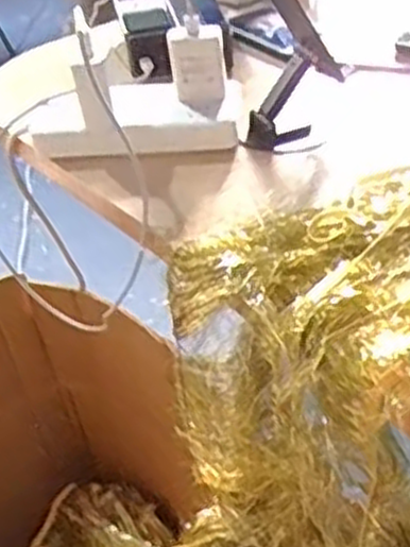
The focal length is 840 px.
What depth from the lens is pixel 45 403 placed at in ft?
3.753

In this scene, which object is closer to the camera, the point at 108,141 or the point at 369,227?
the point at 369,227

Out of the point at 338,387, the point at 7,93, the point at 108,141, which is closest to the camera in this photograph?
the point at 338,387

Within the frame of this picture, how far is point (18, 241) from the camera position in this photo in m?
1.984

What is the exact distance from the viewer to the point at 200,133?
0.740 m

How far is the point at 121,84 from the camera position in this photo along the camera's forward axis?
32.56 inches

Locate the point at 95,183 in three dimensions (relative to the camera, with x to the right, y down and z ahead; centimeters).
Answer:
(-9.4, -7.7, 75.0)

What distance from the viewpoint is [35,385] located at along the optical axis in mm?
1129

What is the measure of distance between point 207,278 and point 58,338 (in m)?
0.557

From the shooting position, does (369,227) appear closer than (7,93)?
Yes

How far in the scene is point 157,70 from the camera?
863mm

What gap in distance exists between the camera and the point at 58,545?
3.713ft

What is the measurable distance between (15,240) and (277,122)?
1332mm

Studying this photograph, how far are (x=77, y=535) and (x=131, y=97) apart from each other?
61.0cm

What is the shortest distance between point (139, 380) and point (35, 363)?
144 mm

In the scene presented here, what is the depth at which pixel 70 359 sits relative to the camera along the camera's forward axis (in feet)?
3.732

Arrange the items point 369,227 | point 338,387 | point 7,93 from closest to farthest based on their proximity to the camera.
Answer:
1. point 338,387
2. point 369,227
3. point 7,93

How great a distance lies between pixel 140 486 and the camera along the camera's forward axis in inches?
48.15

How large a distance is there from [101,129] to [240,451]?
0.300m

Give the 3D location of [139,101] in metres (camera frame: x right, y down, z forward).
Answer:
(-0.058, -0.155, 0.785)

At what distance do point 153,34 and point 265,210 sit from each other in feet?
1.100

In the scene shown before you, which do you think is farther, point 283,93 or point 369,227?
point 283,93

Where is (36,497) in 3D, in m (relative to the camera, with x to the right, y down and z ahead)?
(-0.236, 0.316, 1.192)
